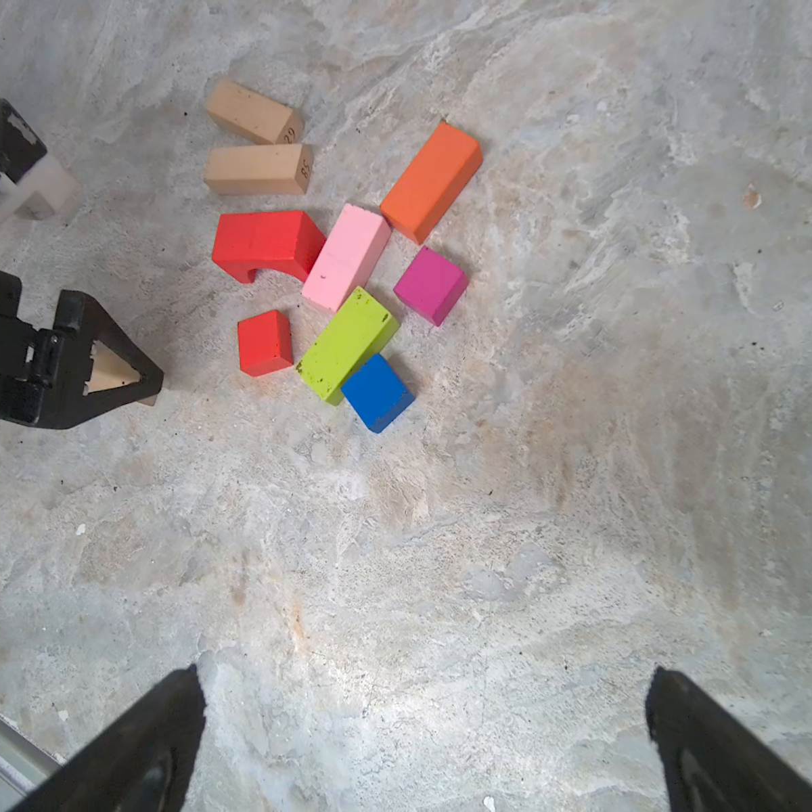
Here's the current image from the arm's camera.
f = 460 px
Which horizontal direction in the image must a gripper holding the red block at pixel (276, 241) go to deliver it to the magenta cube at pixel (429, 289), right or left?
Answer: right
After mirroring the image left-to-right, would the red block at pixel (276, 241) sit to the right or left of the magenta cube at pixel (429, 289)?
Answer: right
